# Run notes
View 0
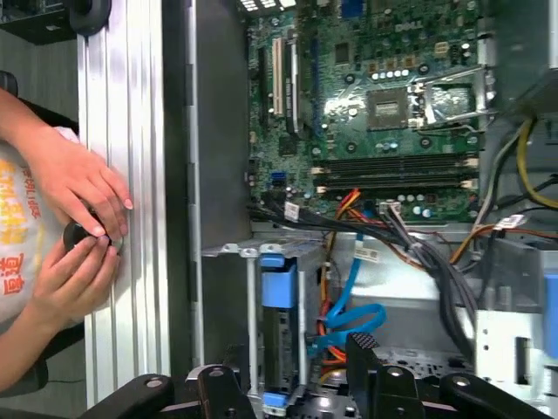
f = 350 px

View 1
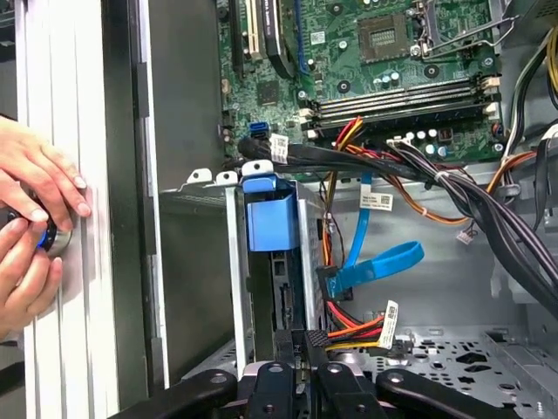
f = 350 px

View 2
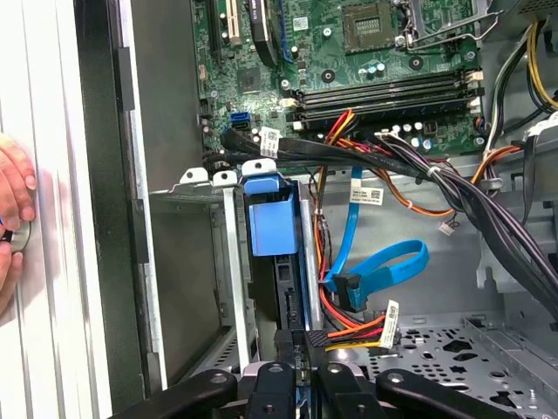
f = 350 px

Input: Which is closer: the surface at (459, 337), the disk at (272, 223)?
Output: The disk at (272, 223)
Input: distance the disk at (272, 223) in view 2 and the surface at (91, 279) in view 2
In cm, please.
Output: 27.8 cm
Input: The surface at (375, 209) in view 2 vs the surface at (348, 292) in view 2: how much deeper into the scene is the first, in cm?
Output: 11.1 cm
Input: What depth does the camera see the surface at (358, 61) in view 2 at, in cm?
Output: 30.1 cm
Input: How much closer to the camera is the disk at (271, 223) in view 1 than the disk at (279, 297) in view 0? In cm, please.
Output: 7.7 cm
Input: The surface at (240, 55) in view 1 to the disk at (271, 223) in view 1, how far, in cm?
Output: 22.5 cm
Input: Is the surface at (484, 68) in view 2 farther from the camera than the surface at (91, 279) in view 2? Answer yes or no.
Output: No
